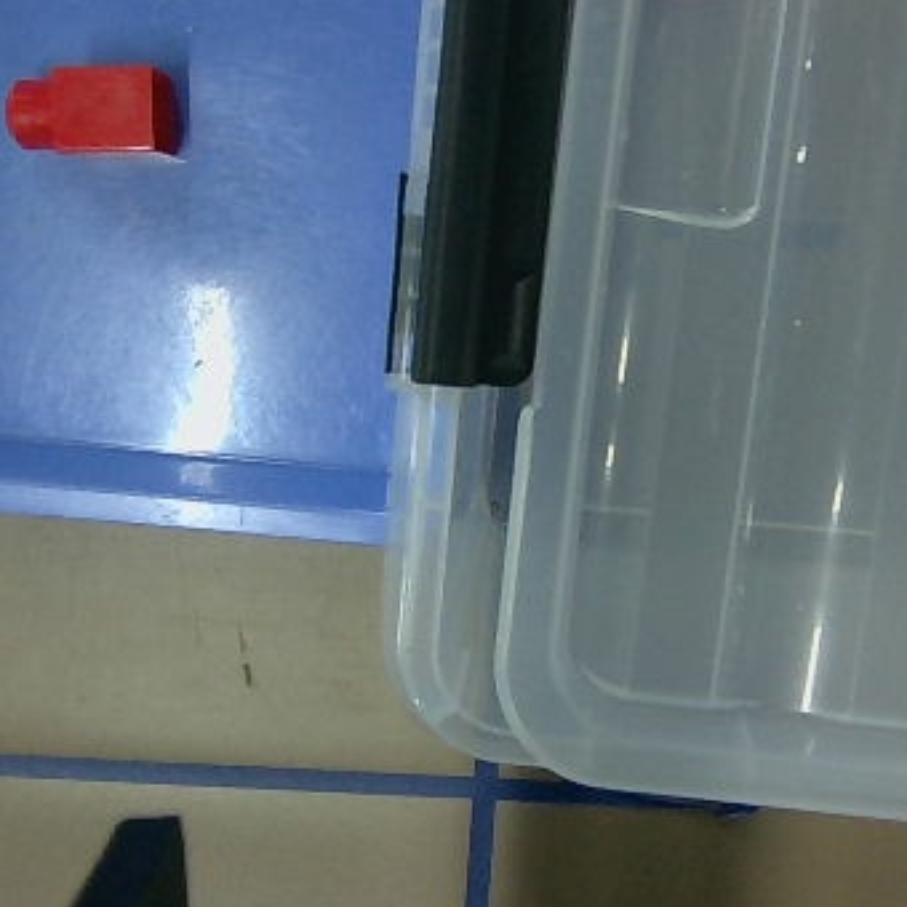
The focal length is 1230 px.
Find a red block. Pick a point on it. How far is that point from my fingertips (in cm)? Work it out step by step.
Where the fingertips would meet: at (572, 823), depth ~ 16.0 cm
Red block: at (97, 110), depth ~ 45.7 cm
Ahead = object depth - fingertip depth = 45.7 - 16.0 = 29.7 cm
Right of the fingertips ~ -15.4 cm
Down from the fingertips ~ -15.6 cm
Total distance = sqrt(ahead**2 + right**2 + down**2) = sqrt(29.7**2 + (-15.4)**2 + (-15.6)**2) = 36.9 cm
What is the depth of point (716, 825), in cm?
52.2
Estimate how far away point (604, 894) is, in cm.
52.6
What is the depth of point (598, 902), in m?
0.526
